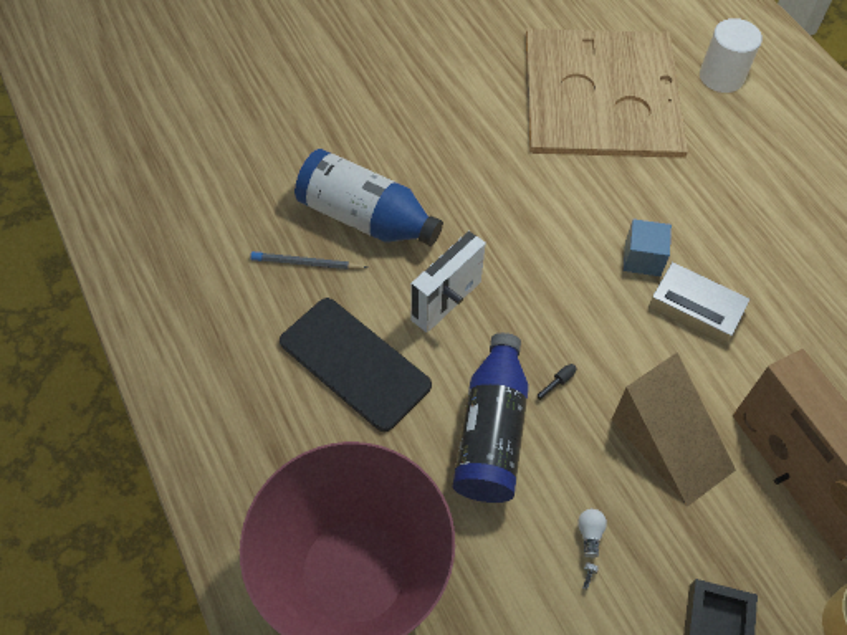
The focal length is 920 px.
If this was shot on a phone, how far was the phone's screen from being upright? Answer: 59°
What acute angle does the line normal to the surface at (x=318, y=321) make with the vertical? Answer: 0°
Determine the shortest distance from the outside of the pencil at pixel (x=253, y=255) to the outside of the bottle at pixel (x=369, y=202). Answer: 3 cm
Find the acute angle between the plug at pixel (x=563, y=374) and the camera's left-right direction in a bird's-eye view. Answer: 42°
